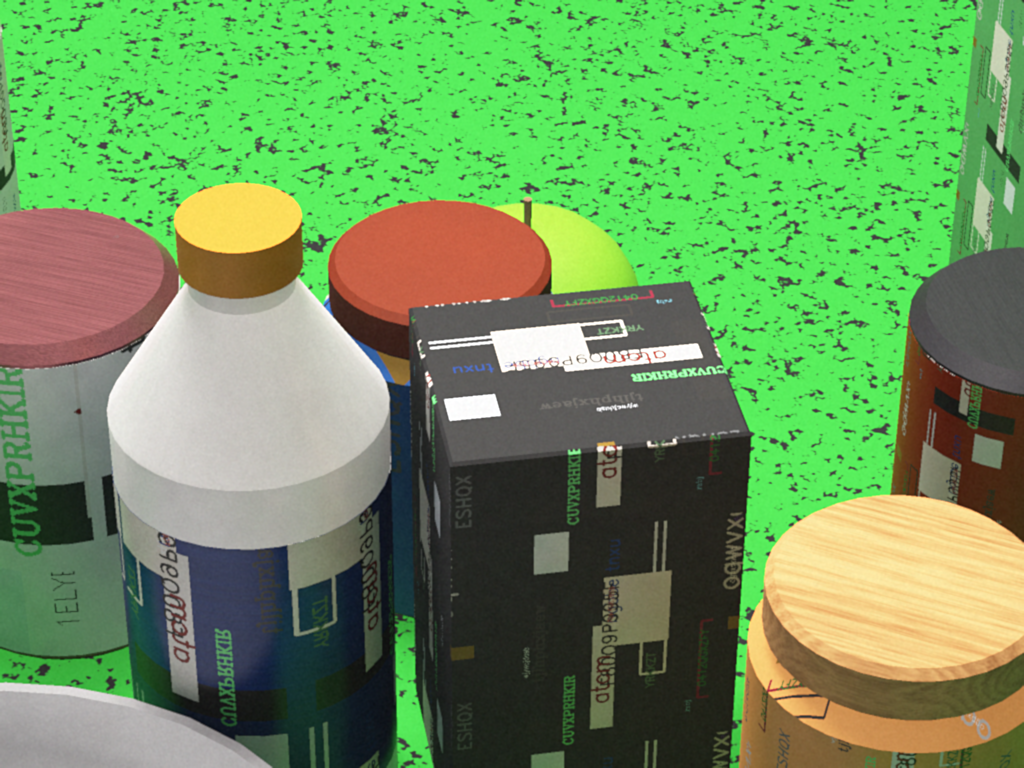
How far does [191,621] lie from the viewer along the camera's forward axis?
2.444 ft

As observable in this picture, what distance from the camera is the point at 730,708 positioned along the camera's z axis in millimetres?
780

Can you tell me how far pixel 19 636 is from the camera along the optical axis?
84.8 cm

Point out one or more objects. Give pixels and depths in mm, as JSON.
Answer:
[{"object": "bottle", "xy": [257, 500], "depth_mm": 719}]

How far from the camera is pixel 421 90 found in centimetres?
111.1

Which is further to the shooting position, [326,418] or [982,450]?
[982,450]

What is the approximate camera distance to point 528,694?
764 mm

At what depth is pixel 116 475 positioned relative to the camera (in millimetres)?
742

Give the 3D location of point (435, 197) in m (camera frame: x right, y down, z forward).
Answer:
(-0.027, -0.065, 1.053)

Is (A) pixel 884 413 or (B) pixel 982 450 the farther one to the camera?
(A) pixel 884 413

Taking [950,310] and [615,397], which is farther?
[950,310]

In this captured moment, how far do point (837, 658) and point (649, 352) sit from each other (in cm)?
13.5

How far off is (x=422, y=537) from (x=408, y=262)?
0.270 ft

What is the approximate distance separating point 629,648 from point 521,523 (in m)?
0.052

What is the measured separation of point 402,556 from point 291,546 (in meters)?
0.124

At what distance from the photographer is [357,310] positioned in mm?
813

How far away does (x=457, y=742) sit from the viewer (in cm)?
77.0

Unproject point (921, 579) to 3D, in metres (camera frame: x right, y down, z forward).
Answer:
(0.090, 0.043, 0.660)
